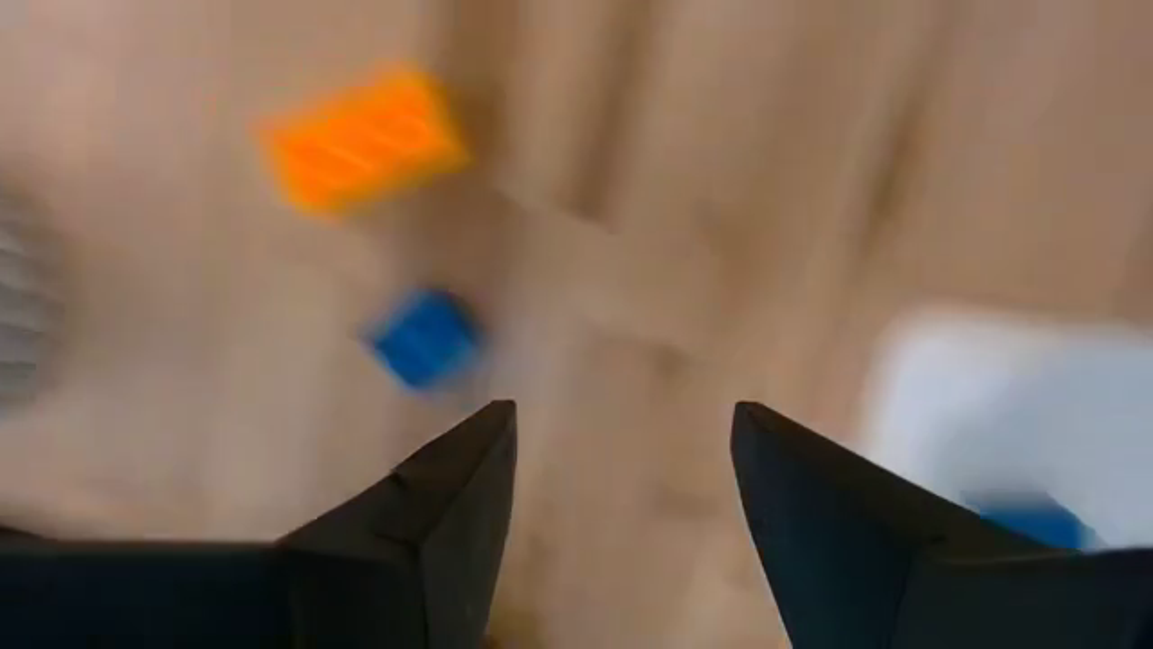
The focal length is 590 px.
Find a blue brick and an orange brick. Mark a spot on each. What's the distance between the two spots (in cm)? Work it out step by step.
Blue brick: pixel (427, 338), depth ≈ 22.6 cm
Orange brick: pixel (363, 137), depth ≈ 20.5 cm
Offset in the image plane ≈ 7.3 cm
Depth offset = 22.6 - 20.5 = 2.1 cm
Distance = sqrt(offset in the image plane^2 + depth offset^2) = sqrt(7.3^2 + 2.1^2) = 7.6 cm
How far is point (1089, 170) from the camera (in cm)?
20.1
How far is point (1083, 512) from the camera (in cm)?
22.4
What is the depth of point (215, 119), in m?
0.237
